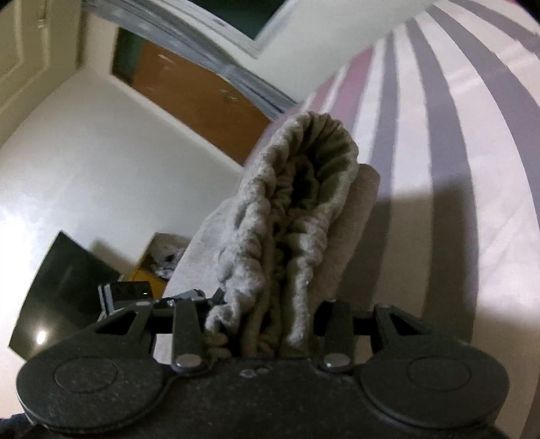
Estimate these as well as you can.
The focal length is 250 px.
1. If I'm looking through this camera, how far away is pixel (372, 36)?
112 cm
2. How far is pixel (407, 172) from where the picture was taken?
28 cm
3. How much extra distance from the camera does pixel (98, 73) have compared with pixel (333, 130)?
190 cm
4. closer to camera: pixel (267, 32) or pixel (130, 122)?
Pixel (267, 32)
5. Pixel (407, 172) and pixel (98, 73): distance?
326 cm
6. Tell me how far into the scene pixel (208, 154) sits, measured from the camera.
264 cm
